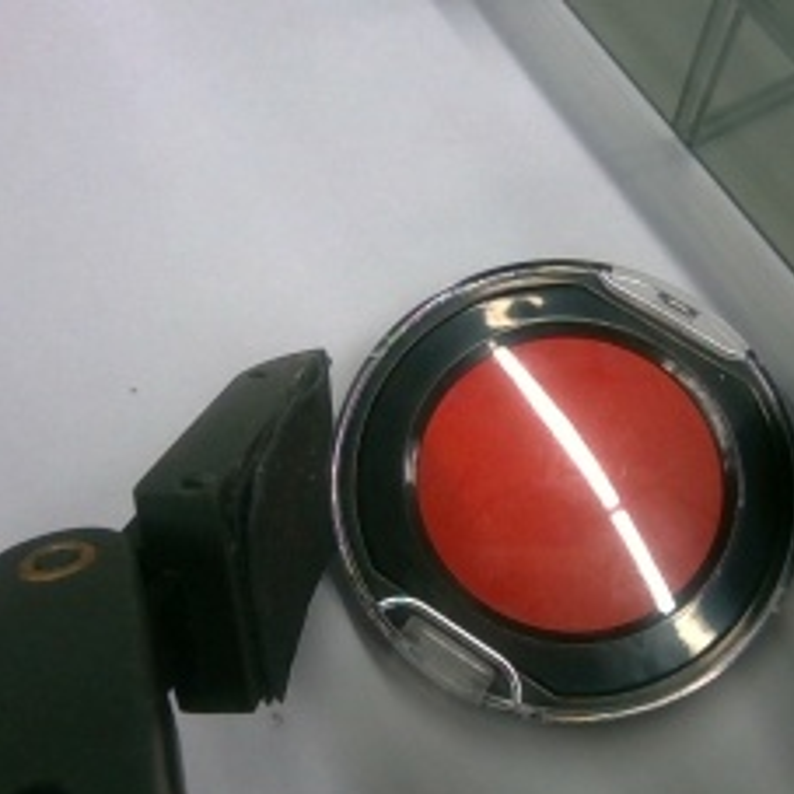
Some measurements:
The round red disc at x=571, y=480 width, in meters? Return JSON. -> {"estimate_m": 0.037}
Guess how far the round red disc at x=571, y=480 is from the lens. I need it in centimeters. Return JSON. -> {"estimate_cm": 9.1}
